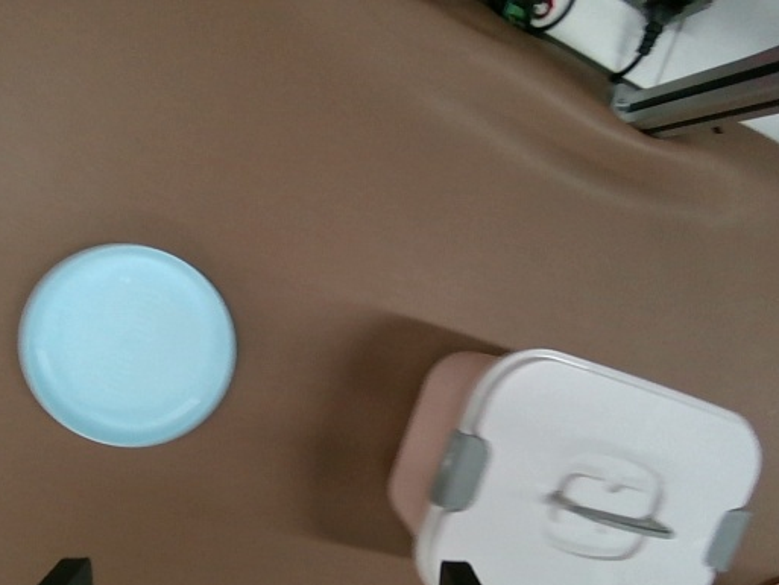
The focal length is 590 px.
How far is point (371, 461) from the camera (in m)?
0.638
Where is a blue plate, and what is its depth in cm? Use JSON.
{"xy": [128, 344], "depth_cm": 54.9}
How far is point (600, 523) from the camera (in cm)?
53.6
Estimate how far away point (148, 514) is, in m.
0.590
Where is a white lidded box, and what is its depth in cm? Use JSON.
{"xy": [586, 493], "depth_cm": 52.5}
